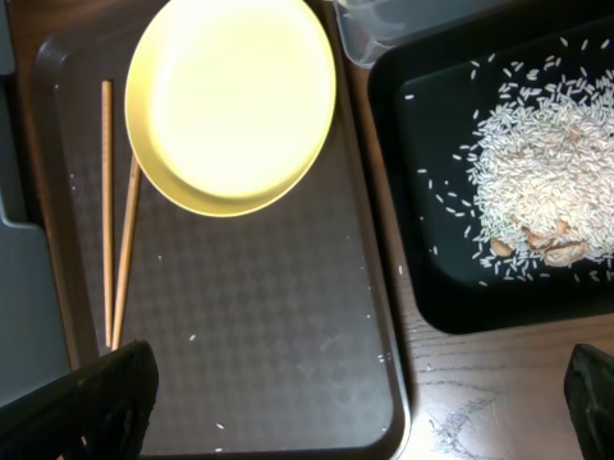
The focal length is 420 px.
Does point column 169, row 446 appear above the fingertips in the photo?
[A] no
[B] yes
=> A
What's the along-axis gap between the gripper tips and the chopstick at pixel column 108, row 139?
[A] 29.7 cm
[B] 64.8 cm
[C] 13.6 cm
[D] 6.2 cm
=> A
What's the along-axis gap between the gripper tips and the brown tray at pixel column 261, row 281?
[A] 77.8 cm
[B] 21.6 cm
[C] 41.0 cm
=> B
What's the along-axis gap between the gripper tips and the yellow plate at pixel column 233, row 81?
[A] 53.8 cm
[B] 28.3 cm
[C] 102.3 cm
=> B
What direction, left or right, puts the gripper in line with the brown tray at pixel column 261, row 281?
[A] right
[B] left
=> B
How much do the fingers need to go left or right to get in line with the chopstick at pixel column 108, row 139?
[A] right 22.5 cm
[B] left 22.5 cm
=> B
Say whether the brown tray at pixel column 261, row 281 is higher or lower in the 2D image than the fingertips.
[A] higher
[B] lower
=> A
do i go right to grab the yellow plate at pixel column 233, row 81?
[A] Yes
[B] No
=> B
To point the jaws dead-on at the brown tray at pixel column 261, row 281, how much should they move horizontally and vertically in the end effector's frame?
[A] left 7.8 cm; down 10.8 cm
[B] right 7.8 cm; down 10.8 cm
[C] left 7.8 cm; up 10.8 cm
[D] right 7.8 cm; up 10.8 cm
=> A
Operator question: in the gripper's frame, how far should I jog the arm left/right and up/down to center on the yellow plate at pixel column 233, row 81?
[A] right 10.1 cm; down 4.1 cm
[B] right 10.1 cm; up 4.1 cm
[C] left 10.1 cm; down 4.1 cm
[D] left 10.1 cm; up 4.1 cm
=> D
